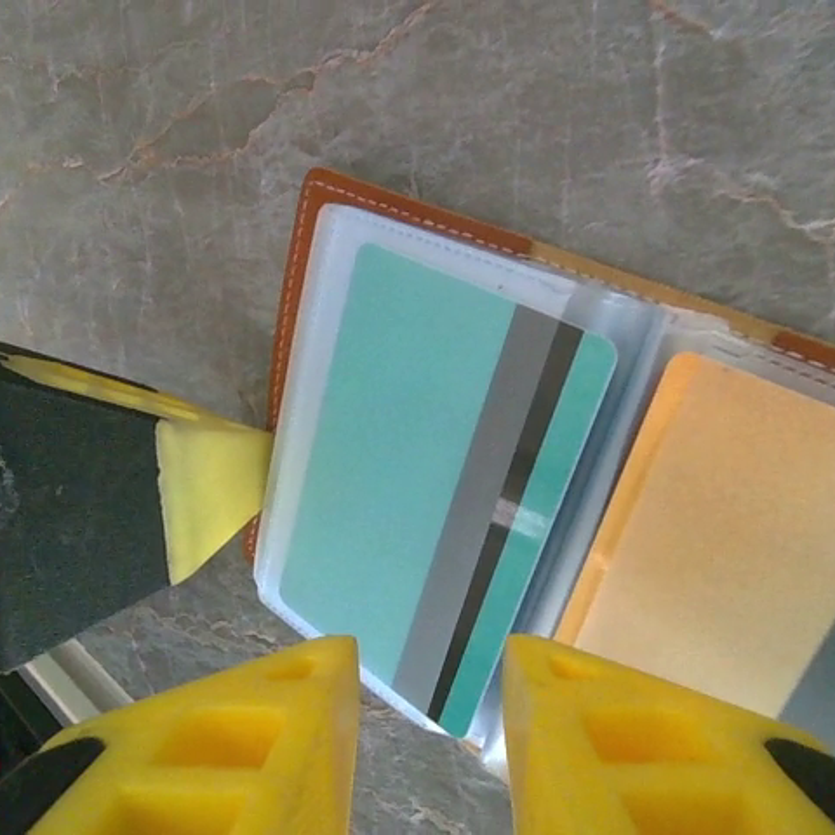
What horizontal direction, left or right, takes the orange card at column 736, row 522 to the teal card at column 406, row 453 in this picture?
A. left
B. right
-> A.
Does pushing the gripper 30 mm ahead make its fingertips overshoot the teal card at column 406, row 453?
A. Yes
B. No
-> B.
